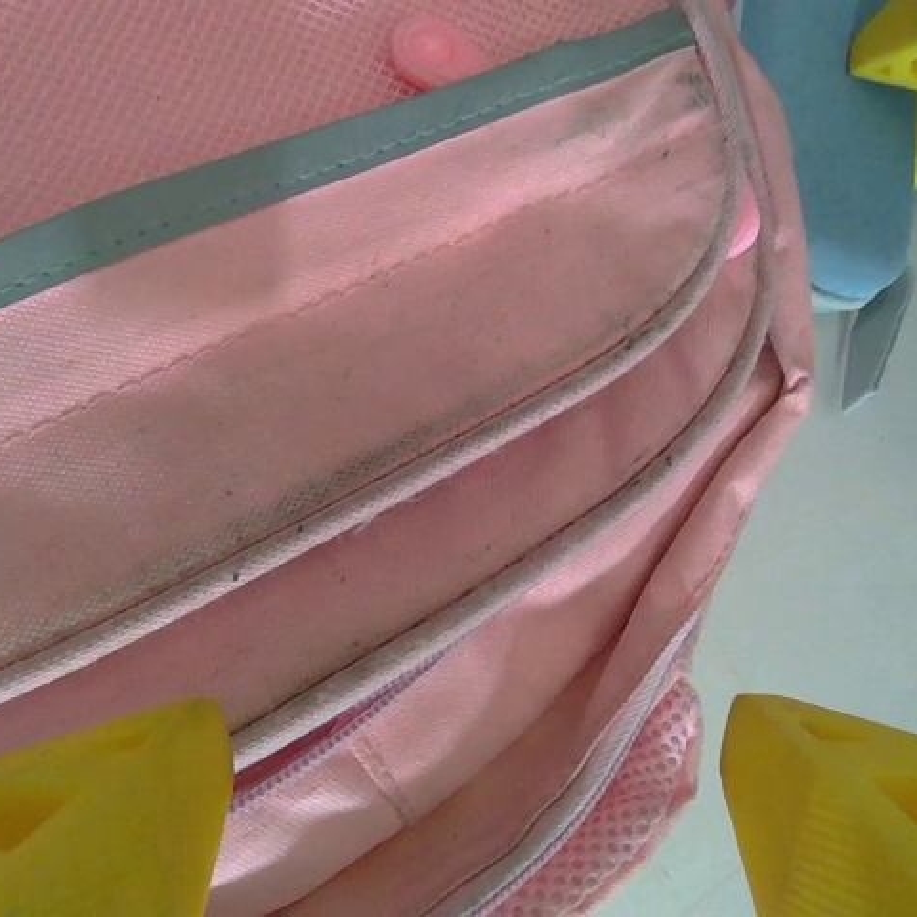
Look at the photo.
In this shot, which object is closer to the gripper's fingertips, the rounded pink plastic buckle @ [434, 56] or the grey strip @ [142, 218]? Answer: The grey strip.
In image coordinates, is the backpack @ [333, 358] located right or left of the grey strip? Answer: Right.
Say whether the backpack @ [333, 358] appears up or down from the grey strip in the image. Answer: Down.
